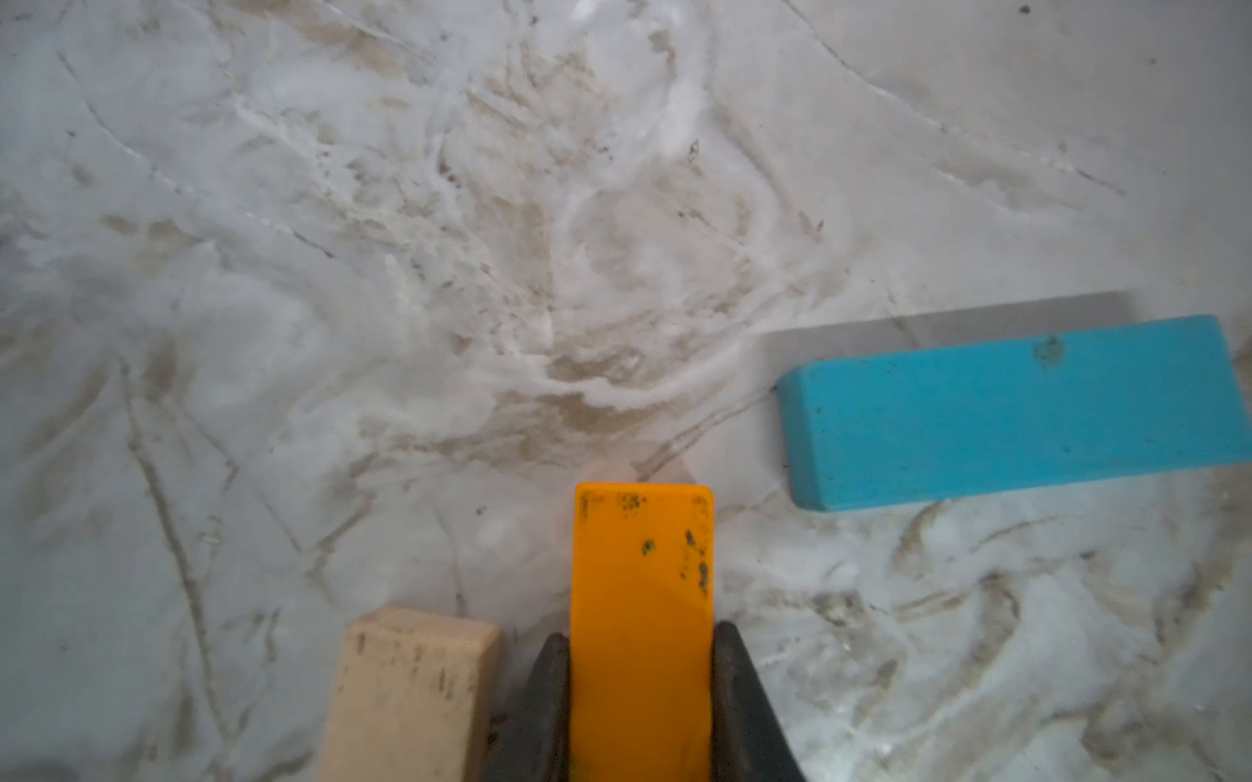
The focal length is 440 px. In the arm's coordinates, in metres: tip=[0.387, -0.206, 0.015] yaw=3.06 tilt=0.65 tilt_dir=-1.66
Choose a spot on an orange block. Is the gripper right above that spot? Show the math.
Orange block: pixel (640, 560)
Going straight down, the gripper lands at: (619, 655)
Offset right in the image ≈ 0.004 m
Offset up in the image ≈ 0.020 m
Image right, in the arm's axes = (cos(yaw), sin(yaw)) = (cos(3.06), sin(3.06)) = (-0.997, 0.082)
Image up, in the arm's axes = (-sin(yaw), cos(yaw)) = (-0.082, -0.997)
Move = offset right × image right + offset up × image up = 0.004 × (-0.997, 0.082) + 0.020 × (-0.082, -0.997) = (-0.006, -0.020) m
Target = tip + move = (0.387, -0.206) + (-0.006, -0.020) = (0.381, -0.226) m
Length of the move = √((-0.006)² + (-0.020)²) = 0.021 m
Lined up (within 0.02 m)? 0.021 ≥ 0.02, so no
